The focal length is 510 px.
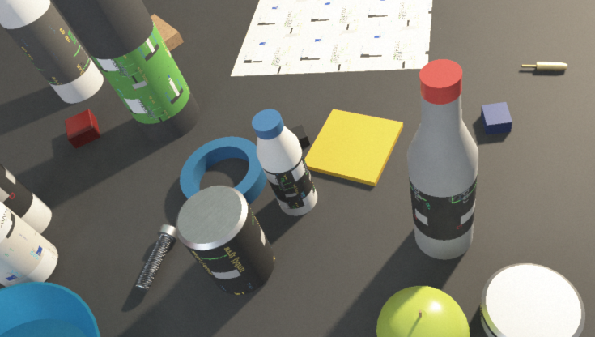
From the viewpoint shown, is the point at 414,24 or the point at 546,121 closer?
the point at 546,121

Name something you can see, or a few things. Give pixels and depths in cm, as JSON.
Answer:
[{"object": "bolt", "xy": [157, 256], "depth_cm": 59.6}, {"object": "bottle", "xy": [443, 165], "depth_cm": 41.7}, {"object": "plug", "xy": [547, 66], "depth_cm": 64.8}, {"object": "block", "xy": [82, 129], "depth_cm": 76.4}]

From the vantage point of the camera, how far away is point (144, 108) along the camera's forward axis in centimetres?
68.6

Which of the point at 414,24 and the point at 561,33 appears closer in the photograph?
the point at 561,33

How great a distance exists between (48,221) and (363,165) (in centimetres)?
42.8

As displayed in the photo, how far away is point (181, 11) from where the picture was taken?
0.944 metres

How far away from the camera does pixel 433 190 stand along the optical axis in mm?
439

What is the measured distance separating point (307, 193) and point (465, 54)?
0.314 metres

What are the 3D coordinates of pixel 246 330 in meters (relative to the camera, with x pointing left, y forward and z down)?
(0.053, 0.533, 0.169)

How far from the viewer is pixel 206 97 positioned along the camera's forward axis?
0.779 meters

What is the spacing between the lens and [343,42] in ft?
2.571

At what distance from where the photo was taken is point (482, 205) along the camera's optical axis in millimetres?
559

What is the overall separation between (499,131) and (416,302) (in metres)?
0.275

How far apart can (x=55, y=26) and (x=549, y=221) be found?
712 millimetres

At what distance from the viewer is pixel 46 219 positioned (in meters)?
0.689

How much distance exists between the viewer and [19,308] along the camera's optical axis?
59.1 cm

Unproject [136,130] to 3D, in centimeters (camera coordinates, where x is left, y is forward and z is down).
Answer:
(24.1, 76.9, -5.6)
